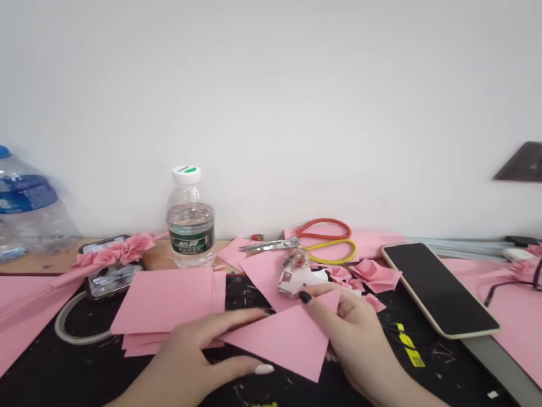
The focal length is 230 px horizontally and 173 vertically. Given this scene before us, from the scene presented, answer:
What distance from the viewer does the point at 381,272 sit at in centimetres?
37.6

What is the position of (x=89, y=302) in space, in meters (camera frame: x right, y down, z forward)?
(-0.236, 0.169, 0.319)

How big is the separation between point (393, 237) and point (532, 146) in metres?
0.277

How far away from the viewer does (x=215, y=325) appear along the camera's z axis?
238 mm

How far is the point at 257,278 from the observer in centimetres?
37.7

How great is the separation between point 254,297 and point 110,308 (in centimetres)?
18.5

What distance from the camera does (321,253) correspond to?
1.397 feet

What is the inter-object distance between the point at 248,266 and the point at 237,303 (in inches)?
2.86

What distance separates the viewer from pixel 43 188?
0.326 meters

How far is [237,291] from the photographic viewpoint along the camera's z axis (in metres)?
0.359

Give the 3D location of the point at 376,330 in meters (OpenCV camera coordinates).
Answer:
(0.102, 0.162, 0.244)

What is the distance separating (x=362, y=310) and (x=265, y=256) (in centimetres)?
19.7

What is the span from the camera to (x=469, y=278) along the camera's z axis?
1.263 feet

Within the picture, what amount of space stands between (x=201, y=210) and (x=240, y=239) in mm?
162

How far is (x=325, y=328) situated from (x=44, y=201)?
418mm

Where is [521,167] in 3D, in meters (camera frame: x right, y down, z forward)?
(0.405, -0.078, 0.378)

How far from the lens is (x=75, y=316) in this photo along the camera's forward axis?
30.9cm

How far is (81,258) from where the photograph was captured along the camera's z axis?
1.111 feet
